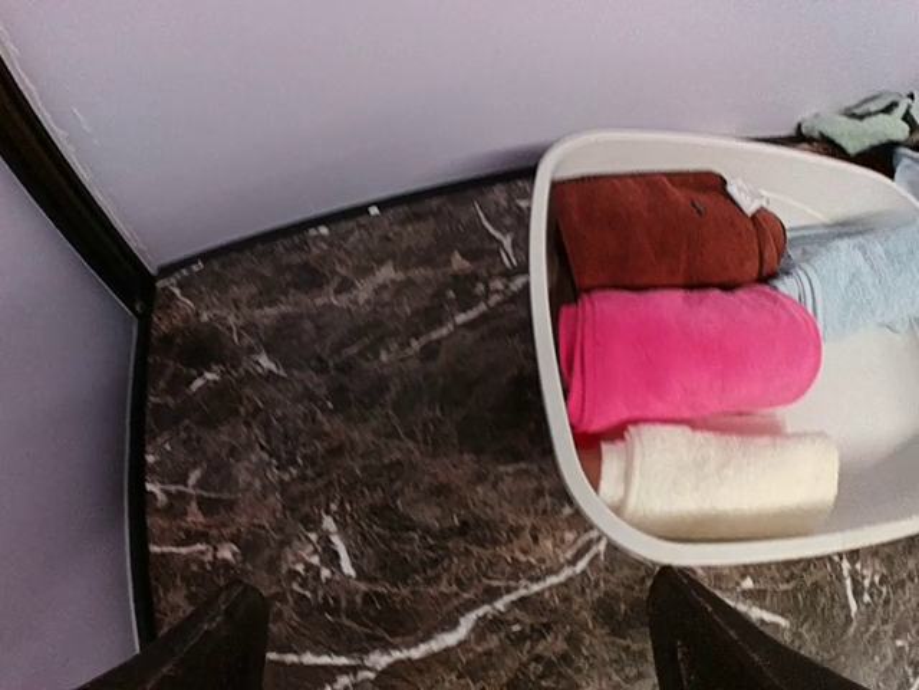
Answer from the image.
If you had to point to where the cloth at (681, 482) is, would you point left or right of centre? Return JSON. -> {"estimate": "right"}
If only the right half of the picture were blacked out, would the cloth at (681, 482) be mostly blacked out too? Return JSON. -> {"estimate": "yes"}
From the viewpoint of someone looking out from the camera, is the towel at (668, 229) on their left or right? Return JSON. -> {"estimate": "right"}
